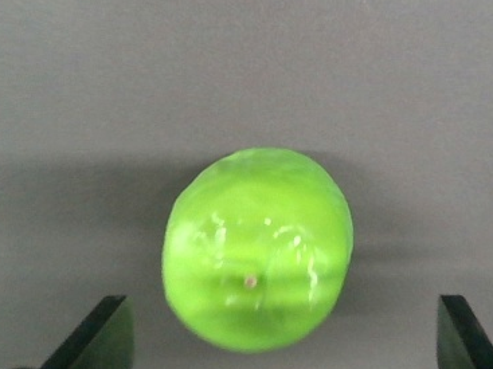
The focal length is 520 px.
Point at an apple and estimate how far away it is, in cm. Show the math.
Position in the image: (258, 235)
Opposite edges: (167, 229), (347, 269)
Size in the image = sqrt((347 - 167)^2 + (269 - 229)^2) = 184 px
Real size ≈ 6.1 cm
Depth = focal length * real size / size in the image = 520 * 6.1 / 184 = 17.2 cm
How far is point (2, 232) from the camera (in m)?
0.242
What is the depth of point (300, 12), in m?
0.231
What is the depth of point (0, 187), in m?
0.239
